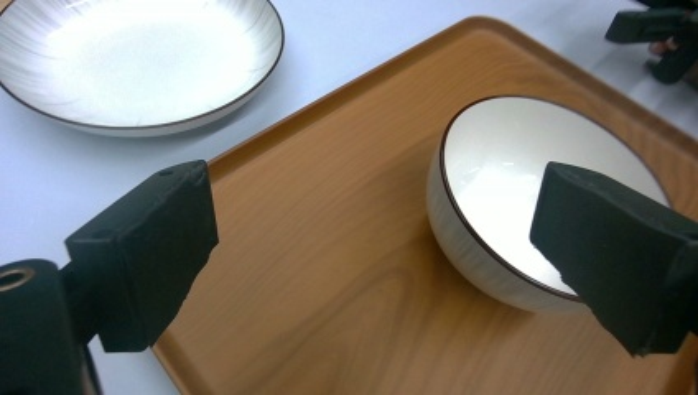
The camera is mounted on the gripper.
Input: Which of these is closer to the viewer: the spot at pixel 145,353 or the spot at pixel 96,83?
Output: spot at pixel 145,353
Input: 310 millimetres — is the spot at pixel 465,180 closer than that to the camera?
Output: Yes.
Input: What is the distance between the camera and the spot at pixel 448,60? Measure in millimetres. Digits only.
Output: 316
